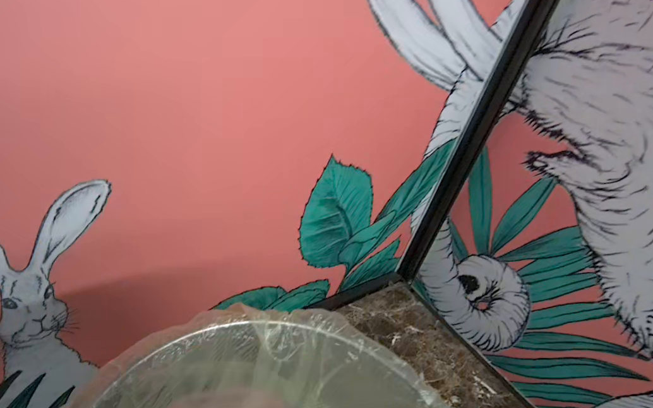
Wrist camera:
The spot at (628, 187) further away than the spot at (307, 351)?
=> yes
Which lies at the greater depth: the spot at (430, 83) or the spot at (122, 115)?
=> the spot at (430, 83)
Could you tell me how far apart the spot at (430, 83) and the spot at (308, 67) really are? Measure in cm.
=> 22.8 centimetres
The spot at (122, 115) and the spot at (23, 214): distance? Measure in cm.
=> 12.0 centimetres
